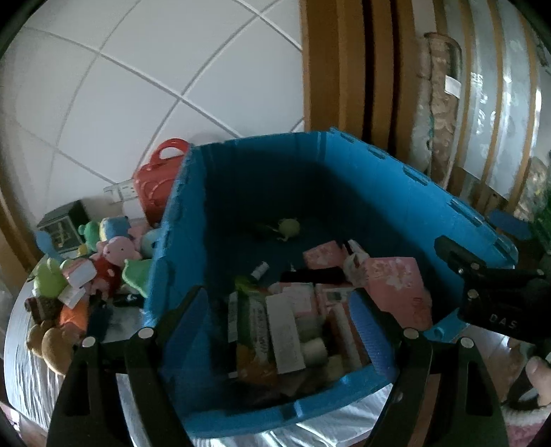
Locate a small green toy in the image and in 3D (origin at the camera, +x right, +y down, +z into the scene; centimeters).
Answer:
[289, 226], at (3.9, 0.9, 60.3)

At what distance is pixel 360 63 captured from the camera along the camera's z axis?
0.54m

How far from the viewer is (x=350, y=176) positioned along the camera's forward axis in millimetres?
503

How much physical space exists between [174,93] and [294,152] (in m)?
0.46

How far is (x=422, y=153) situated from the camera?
31.32 inches

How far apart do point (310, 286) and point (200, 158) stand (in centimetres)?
37.5

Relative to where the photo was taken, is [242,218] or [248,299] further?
[242,218]

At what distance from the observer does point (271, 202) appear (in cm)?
63.1

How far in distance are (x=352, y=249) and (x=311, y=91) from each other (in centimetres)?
51.2

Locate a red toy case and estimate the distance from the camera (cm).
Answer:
(155,178), 58.9 cm

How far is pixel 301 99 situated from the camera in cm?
70.5

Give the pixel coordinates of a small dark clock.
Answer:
(61, 224)

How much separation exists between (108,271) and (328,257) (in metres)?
0.56

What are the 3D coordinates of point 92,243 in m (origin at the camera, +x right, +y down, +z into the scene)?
(-0.648, 0.064, 0.567)

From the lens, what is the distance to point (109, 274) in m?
0.45

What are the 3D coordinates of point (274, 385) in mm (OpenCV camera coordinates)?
(-1, 228, 244)

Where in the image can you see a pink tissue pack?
(398, 285)

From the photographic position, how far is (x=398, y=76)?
1.925 feet

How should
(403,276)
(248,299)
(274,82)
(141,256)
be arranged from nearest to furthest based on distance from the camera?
1. (403,276)
2. (248,299)
3. (141,256)
4. (274,82)

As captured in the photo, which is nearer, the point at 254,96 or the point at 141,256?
the point at 141,256

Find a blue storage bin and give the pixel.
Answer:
[262,408]

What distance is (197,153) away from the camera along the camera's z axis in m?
0.46
